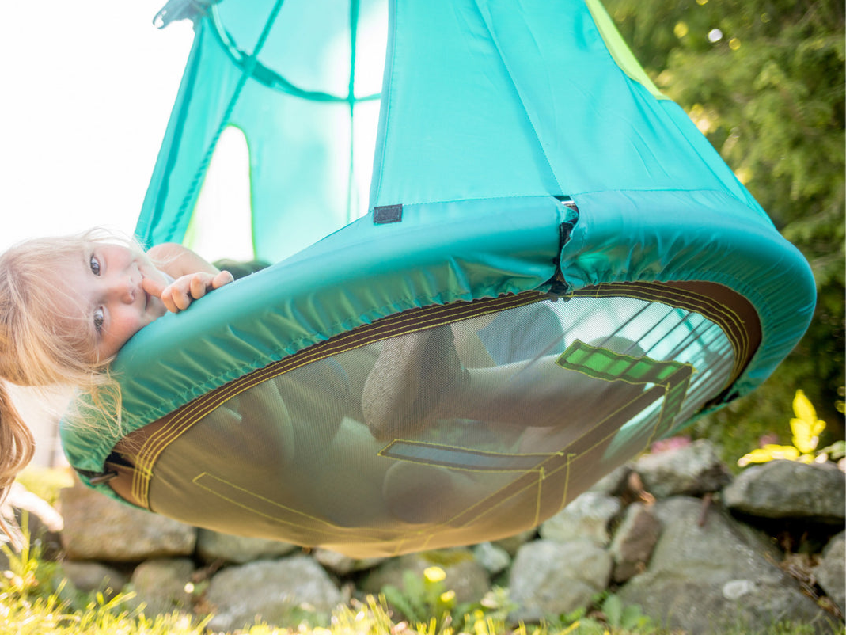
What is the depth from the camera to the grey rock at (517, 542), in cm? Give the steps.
Edges: (493, 544), (537, 530)
True size parallel to the image plane ≈ 19.0 cm
Size in the image = √((537 − 493)² + (544 − 530)²) = 46 px
Focal length ≈ 690 px
Distance from the camera = focal length × true size / size in the image = 690 × 19.0 / 46 = 285.0 cm
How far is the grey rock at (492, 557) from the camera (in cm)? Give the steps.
Edges: (479, 543), (505, 570)
True size parallel to the image plane ≈ 14.6 cm
Size in the image = √((505 − 479)² + (570 − 543)²) = 37 px
Distance from the camera = focal length × true size / size in the image = 690 × 14.6 / 37 = 272.3 cm
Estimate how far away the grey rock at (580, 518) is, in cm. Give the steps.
Edges: (539, 530), (609, 536)
True size parallel to the image plane ≈ 27.6 cm
Size in the image = √((609 − 539)² + (536 − 530)²) = 70 px
Distance from the camera = focal length × true size / size in the image = 690 × 27.6 / 70 = 272.1 cm
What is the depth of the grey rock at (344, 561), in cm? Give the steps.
Edges: (313, 552), (381, 562)
True size parallel to the image plane ≈ 27.0 cm
Size in the image = √((381 − 313)² + (562 − 552)²) = 69 px
Distance from the camera = focal length × true size / size in the image = 690 × 27.0 / 69 = 270.0 cm
